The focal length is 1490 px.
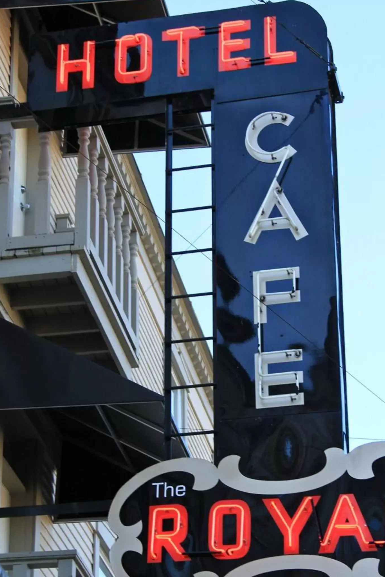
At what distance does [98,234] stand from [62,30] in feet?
9.15

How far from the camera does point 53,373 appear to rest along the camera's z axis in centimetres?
1480

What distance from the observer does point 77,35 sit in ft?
55.2

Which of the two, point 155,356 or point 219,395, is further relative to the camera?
point 155,356

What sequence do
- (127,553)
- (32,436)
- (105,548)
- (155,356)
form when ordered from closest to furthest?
(127,553)
(32,436)
(105,548)
(155,356)

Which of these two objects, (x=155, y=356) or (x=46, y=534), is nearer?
(x=46, y=534)

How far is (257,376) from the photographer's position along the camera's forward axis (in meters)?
14.1

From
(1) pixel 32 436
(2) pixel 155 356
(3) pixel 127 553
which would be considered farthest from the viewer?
(2) pixel 155 356

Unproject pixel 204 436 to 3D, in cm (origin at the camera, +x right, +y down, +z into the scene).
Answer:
(22, 268, 2692)

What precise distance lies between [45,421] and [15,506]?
3.78 ft

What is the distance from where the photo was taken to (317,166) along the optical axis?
15.2m

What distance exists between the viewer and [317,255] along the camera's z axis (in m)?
14.7

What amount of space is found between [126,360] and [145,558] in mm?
4229

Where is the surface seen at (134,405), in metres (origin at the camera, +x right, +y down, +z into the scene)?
(-0.60, 1.21, 15.40)

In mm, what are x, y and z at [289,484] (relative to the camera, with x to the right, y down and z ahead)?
(874, 1765, 13401)

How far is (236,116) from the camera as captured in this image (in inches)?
623

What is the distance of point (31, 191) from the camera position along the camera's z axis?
16703 mm

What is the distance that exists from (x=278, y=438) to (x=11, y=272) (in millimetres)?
3468

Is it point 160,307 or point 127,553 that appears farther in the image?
point 160,307

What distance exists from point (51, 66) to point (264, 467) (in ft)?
18.2

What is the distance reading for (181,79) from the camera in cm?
1635

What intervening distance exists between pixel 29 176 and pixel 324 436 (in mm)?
5193

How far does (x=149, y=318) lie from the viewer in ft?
74.3
